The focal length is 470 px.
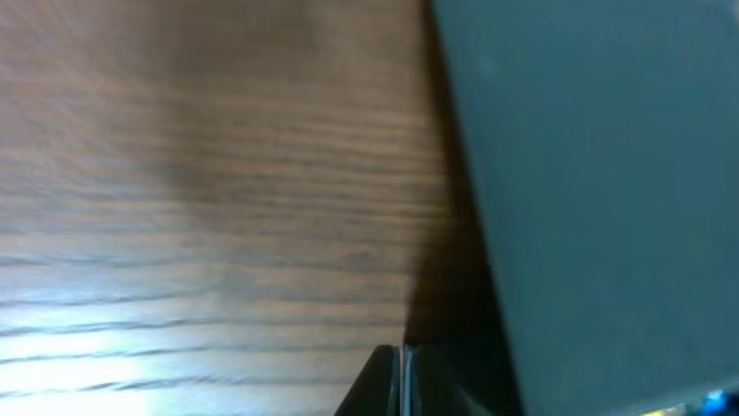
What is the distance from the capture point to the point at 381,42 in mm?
180

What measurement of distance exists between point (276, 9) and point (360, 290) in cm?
10.9

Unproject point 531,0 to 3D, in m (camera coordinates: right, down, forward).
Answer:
(0.065, -0.084, 0.184)

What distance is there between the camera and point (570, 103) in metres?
0.17

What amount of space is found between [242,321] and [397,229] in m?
0.07

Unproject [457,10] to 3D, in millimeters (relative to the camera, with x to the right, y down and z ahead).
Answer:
(32, -72, 169)

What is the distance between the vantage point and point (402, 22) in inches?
7.16

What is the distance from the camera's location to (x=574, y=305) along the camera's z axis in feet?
0.46

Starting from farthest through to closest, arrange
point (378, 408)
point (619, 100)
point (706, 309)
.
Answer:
1. point (619, 100)
2. point (706, 309)
3. point (378, 408)

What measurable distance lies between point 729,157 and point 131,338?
0.816 ft

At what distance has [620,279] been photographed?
0.15 m

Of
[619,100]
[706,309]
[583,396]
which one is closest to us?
[583,396]

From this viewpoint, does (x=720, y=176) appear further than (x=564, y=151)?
Yes

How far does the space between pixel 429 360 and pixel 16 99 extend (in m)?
0.14

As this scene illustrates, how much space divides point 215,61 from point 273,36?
22mm

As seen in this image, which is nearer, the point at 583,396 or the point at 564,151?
the point at 583,396

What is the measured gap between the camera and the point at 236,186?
16.8 cm

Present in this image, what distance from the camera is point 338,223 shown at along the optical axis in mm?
183

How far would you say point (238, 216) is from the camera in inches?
6.68

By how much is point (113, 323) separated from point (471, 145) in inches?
5.13

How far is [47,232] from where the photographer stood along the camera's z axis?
0.494 ft

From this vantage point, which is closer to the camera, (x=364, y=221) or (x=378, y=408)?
(x=378, y=408)

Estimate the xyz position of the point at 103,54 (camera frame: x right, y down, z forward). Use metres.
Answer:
(-0.082, -0.047, 0.150)
